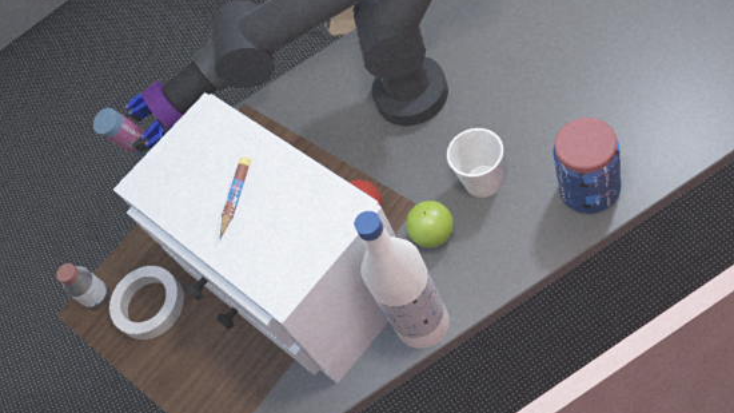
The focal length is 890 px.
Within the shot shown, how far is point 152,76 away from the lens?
257.9 cm

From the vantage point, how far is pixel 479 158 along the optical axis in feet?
4.35

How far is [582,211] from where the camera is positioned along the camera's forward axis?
4.109ft

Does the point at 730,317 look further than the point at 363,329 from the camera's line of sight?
No

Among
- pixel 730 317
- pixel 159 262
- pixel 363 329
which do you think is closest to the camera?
pixel 730 317

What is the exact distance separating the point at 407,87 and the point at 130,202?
1.478 feet

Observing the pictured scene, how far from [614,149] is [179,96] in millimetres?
647

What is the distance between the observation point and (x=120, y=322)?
134.5cm

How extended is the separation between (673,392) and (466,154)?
18.20 inches

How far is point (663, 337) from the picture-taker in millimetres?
838

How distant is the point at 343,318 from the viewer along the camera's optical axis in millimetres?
1152

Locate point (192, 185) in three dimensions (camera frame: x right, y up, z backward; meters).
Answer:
(-0.228, 0.028, -1.175)

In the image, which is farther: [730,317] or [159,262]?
[159,262]

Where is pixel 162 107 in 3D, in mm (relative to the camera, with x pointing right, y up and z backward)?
(-310, 149, -1356)

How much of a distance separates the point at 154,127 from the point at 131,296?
10.34 inches

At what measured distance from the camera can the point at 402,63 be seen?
1.29 metres

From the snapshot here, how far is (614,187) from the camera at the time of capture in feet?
4.00

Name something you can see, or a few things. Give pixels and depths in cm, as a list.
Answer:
- bottle (401, 284): 106.2 cm
- marker (234, 193): 113.3 cm
